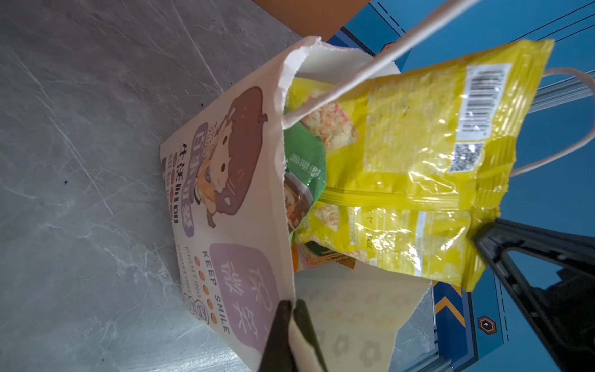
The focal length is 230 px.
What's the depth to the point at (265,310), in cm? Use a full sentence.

The distance from the camera to the point at (265,310) is 11.2cm.

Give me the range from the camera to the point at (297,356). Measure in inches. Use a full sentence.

The point at (297,356) sits 2.7in from the camera.

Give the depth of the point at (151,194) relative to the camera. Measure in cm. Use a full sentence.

From the lens, the point at (151,194) is about 29.6cm away.

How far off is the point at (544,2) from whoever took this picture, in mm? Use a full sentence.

The camera is separated from the point at (544,2) by 439mm.

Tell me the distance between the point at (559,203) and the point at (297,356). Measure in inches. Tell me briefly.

Straight-line distance, the point at (559,203) to the point at (297,356): 35.9in.

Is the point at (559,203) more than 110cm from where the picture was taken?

no

